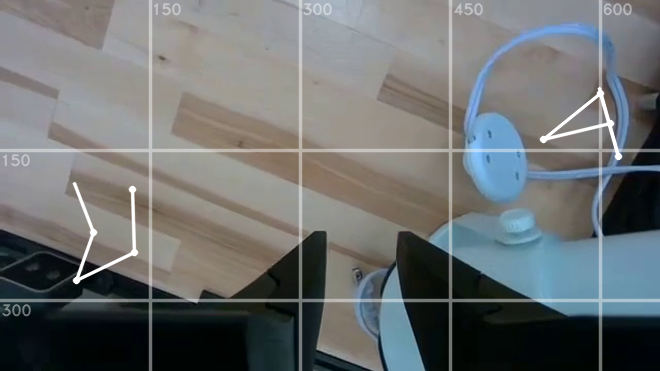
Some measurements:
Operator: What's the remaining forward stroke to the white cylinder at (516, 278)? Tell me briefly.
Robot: 0.040 metres more.
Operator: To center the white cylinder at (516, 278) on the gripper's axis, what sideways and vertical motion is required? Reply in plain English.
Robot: Needs 0.080 metres right and 0.043 metres down to point at the white cylinder at (516, 278).
